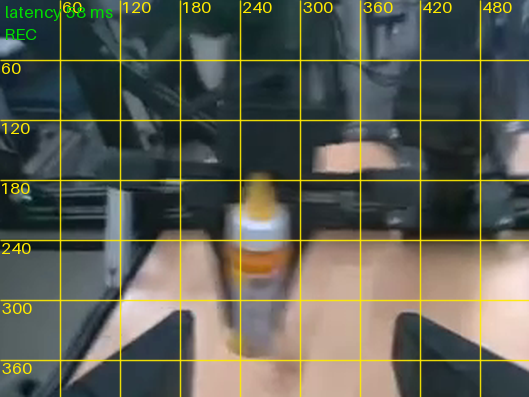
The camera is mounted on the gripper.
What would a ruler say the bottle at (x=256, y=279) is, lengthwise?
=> 113 millimetres
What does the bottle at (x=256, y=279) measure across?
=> 37 millimetres
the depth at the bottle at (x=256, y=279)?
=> 311 millimetres
